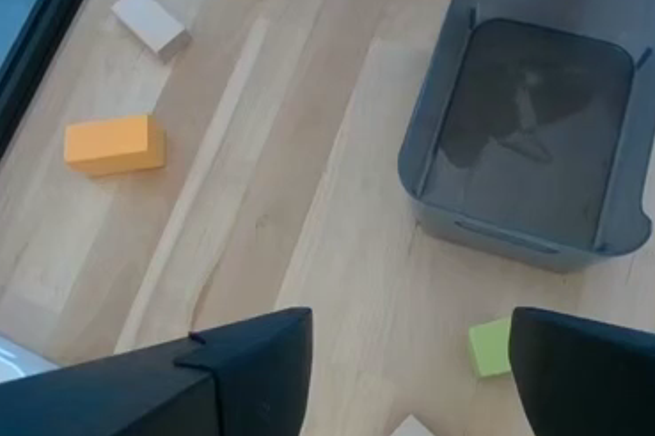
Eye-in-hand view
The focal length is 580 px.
The longest measurement of the orange block seen at (116,146) is around 3in.
Between the orange block seen at (116,146) and the green cube seen at (487,334), the one that comes first in depth is the green cube.
